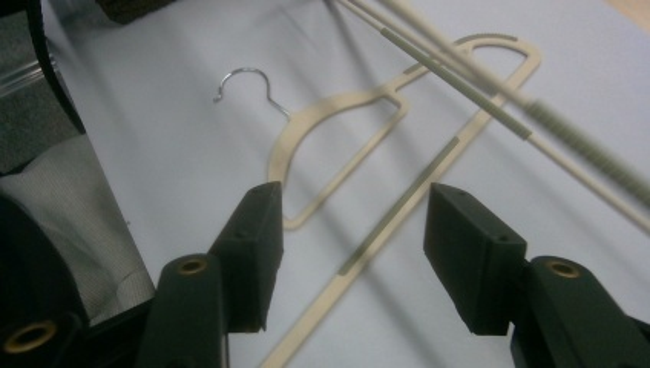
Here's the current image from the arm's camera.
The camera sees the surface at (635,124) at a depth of 11.2 inches.
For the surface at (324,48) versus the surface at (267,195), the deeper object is the surface at (324,48).
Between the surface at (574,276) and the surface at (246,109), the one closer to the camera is the surface at (574,276).
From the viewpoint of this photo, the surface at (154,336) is 2.0 inches away.
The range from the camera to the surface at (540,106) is 11.5 inches.
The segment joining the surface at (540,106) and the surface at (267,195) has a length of 11.6 inches.
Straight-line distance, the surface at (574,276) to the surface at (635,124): 12.5 inches.
